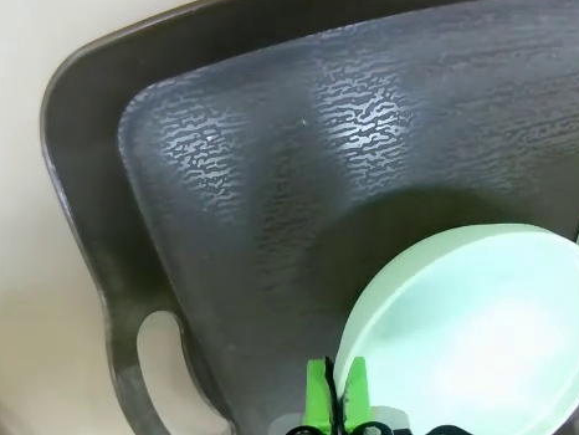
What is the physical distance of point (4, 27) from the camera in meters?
0.13

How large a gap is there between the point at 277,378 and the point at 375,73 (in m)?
0.14

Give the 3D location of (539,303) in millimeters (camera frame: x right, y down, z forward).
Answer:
(99, 34, 157)

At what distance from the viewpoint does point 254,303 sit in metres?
0.18

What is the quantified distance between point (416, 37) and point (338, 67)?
0.107 feet

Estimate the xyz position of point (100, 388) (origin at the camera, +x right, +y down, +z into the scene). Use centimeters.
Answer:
(-8.6, 7.7, 18.2)

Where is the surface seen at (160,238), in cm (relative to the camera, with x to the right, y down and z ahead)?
(-4.8, 0.8, 16.5)

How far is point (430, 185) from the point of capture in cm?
17.3

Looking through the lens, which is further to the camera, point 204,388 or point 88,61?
point 204,388

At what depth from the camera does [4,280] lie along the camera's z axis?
0.519 ft

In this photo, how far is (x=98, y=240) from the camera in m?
0.16

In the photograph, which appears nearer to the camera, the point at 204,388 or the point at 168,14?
the point at 168,14

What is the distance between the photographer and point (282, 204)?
168 mm

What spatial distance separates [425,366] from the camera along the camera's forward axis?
169mm

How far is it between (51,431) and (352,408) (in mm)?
165

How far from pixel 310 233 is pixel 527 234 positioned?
80 millimetres

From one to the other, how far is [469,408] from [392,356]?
0.05 metres

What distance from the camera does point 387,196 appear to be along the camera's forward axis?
171mm

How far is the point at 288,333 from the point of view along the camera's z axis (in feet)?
0.61

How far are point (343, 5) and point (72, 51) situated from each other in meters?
0.10
